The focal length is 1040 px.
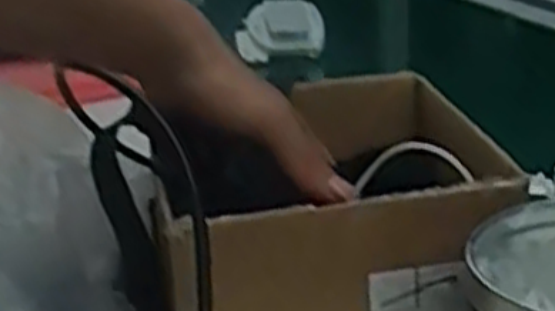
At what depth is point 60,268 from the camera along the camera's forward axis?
520 mm

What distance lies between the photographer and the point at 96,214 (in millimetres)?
550

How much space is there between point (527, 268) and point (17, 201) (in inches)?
10.07

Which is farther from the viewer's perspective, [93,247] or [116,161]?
[116,161]

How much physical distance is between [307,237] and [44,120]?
202 mm

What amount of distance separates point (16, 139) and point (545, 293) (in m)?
0.309

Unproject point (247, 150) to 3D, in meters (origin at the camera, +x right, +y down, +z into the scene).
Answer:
(-0.017, -0.003, 0.583)

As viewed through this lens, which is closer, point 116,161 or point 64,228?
point 64,228

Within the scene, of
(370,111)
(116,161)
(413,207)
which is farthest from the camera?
(370,111)

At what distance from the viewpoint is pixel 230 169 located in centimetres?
58.5

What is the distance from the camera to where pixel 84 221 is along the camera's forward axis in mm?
537

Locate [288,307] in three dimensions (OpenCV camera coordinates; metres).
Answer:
(0.006, 0.077, 0.527)

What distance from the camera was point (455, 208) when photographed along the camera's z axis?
517mm

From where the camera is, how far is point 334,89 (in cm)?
67.3

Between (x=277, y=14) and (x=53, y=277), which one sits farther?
(x=277, y=14)

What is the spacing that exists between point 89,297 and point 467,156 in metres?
0.301

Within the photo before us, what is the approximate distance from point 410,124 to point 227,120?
0.580 feet

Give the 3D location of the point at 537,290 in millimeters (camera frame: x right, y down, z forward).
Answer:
(131, 68, 521)

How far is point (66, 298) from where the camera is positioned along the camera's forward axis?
0.528m

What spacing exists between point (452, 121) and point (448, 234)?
0.201 metres

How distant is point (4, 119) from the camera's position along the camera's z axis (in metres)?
0.602

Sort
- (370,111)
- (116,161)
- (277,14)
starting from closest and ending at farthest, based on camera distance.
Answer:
(116,161) → (370,111) → (277,14)

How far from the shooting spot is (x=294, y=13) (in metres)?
1.194
